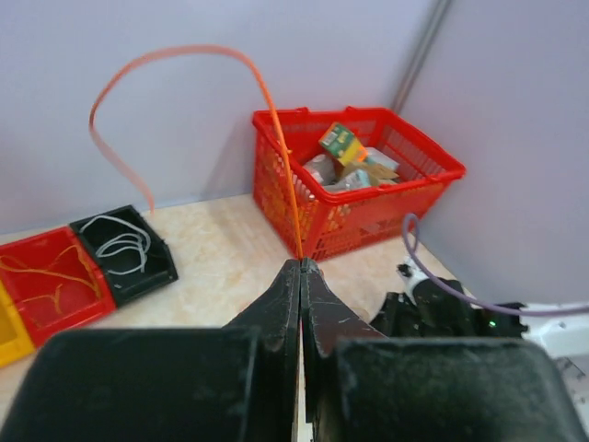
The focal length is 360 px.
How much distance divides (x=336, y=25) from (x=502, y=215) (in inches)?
23.31

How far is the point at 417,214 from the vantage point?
0.94 metres

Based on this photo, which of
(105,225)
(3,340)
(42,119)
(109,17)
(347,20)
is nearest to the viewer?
(3,340)

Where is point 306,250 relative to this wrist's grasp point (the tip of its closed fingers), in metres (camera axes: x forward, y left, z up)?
(0.629, -0.016, -0.042)

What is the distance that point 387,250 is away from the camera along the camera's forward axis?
3.107ft

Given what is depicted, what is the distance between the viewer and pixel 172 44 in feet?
2.09

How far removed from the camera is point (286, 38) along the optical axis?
0.74 metres

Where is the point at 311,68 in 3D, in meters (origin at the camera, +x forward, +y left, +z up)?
(0.828, -0.028, 0.353)

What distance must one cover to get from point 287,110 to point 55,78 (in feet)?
1.51

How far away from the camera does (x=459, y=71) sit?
2.910 feet

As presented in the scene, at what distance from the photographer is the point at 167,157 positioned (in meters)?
0.79

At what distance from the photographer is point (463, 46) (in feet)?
2.84

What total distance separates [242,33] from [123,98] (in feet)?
0.84

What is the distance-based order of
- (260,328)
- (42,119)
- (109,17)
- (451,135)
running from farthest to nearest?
(451,135) > (42,119) > (109,17) > (260,328)

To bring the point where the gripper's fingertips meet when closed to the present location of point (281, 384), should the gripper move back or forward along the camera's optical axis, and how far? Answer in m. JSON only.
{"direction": "back", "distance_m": 0.097}

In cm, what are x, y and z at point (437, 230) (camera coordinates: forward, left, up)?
(102.6, -39.6, -2.6)

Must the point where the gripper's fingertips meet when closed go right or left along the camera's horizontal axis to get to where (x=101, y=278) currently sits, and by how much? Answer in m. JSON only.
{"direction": "left", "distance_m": 0.328}

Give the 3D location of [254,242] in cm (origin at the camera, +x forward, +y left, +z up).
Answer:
(84.5, 10.5, -4.9)

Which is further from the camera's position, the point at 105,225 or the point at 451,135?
the point at 451,135

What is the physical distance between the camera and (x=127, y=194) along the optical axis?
802 mm

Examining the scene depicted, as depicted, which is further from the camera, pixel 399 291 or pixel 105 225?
pixel 399 291

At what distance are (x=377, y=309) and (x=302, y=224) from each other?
0.829 feet

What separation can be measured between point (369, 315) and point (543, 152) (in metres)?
0.52

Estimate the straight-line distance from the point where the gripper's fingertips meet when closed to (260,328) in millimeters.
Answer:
72

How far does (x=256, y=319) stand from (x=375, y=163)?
934 millimetres

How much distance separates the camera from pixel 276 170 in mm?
785

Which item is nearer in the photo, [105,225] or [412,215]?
[105,225]
